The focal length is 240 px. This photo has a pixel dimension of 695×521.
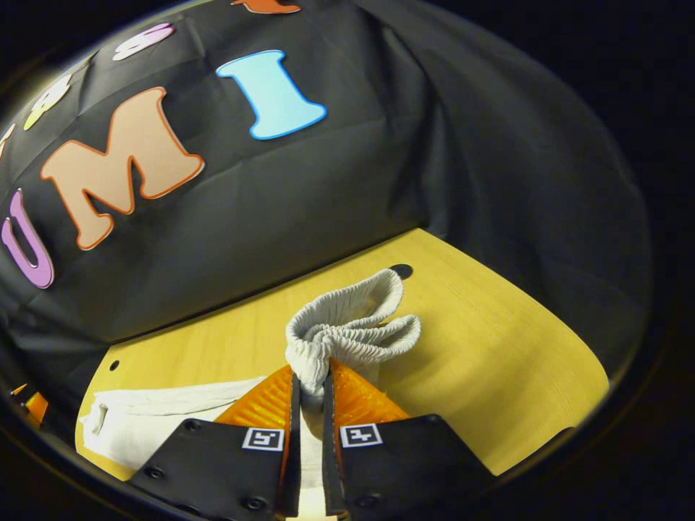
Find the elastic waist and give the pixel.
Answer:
(350, 325)

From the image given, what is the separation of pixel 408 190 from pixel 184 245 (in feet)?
1.704

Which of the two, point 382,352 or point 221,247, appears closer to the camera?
point 382,352

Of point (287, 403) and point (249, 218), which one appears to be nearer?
point (287, 403)

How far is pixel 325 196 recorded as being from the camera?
44.0 centimetres

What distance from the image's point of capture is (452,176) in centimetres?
51.5

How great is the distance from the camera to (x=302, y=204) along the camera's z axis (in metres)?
0.428

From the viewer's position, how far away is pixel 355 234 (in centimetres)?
50.9

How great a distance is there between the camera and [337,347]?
140mm

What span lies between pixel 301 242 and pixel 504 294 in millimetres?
383

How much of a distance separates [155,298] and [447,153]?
0.812 metres

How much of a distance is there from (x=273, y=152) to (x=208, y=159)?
11.8 centimetres

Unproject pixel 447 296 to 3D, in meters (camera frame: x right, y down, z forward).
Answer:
(0.144, 0.056, 0.306)

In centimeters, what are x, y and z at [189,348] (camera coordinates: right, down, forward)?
(-29.3, 19.2, 33.4)

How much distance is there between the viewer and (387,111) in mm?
419

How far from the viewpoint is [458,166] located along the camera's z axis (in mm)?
489

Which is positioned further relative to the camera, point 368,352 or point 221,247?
point 221,247

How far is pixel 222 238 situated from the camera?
1.281ft
